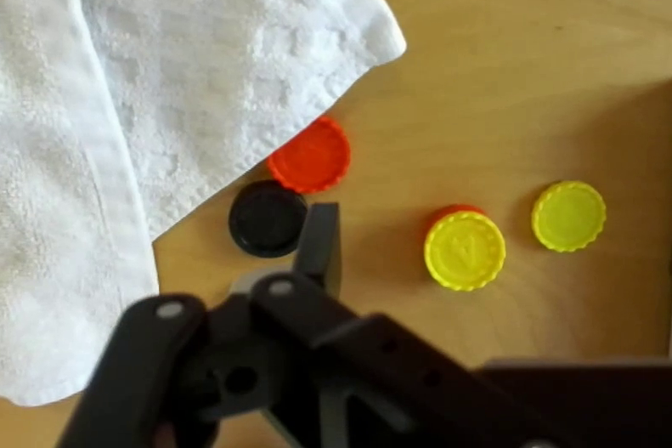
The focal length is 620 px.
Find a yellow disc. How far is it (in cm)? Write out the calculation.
Pixel: (463, 242)
Edge pixels: (424, 250), (505, 250)
Span in pixels = 505 - 424 = 81 px
True span ≈ 3.2 cm
Depth = focal length · true span / span in pixels = 620 · 3.2 / 81 = 24.5 cm
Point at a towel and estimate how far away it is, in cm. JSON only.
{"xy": [115, 17], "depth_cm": 20.8}
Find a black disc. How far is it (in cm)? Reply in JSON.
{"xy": [267, 215], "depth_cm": 24.4}
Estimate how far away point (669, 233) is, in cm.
27.5
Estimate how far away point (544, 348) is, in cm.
28.9
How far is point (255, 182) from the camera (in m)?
0.24
